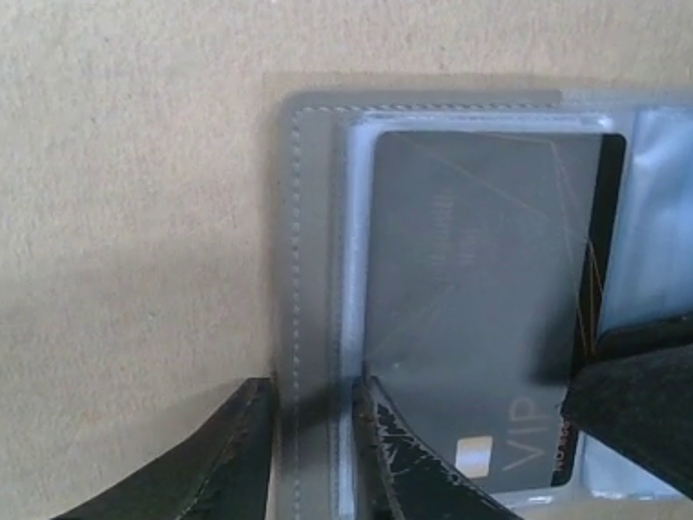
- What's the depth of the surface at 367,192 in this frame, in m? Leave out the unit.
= 0.142
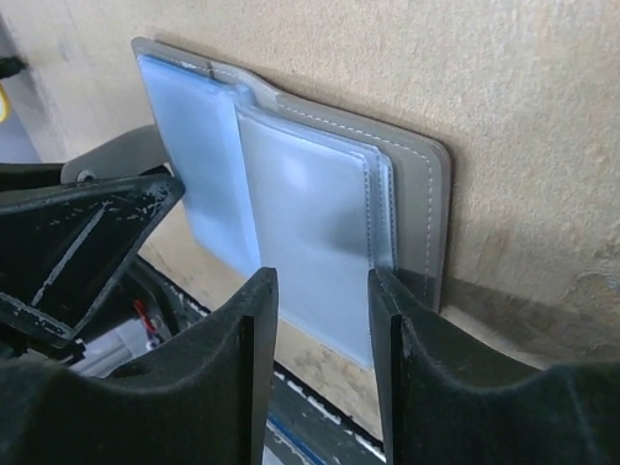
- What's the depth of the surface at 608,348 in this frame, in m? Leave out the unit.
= 0.105
